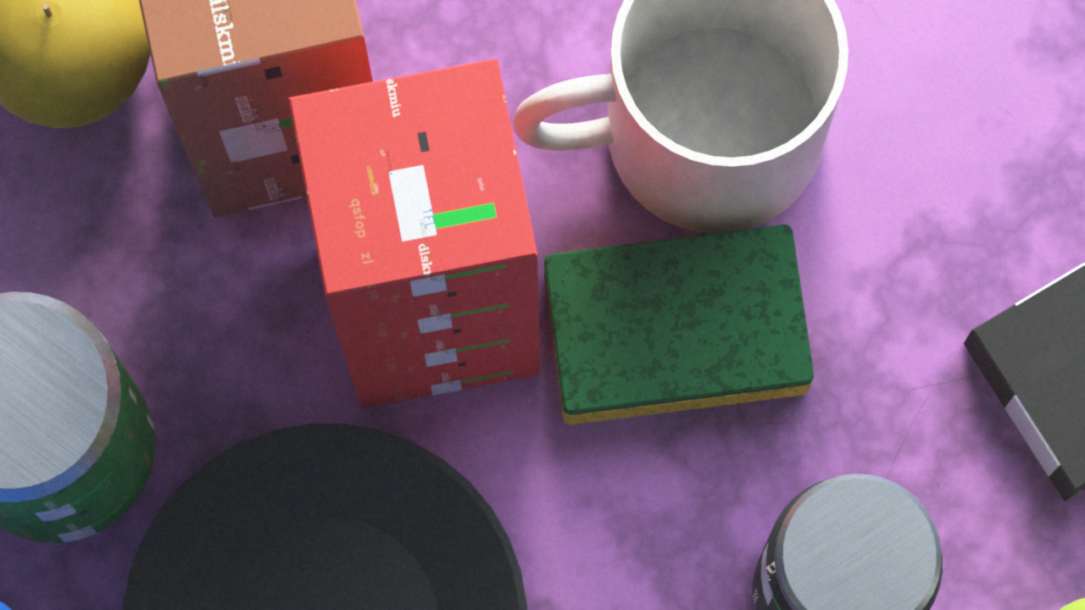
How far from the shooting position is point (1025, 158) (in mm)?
1272

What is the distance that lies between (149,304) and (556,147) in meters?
0.17

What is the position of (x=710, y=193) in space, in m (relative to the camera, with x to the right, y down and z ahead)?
(0.061, -0.041, 1.205)

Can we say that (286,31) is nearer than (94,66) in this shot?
Yes

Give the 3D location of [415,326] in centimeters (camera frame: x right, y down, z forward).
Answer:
(-4.3, 0.7, 112.6)

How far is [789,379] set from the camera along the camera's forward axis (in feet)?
4.02

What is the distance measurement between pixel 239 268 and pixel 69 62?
10.5 cm

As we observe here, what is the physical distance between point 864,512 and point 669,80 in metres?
0.22

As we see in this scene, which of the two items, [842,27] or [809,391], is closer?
[842,27]

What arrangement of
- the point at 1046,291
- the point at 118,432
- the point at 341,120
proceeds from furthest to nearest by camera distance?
the point at 1046,291, the point at 118,432, the point at 341,120

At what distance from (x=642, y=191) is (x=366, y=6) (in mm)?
134

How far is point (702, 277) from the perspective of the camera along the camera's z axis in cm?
123.4

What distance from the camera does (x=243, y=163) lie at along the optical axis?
1.20 metres

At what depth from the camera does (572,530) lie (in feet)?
4.08

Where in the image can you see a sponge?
(678, 324)

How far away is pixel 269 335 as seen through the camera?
1.26 metres

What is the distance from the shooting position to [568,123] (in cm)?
127.5

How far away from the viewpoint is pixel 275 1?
1089 millimetres
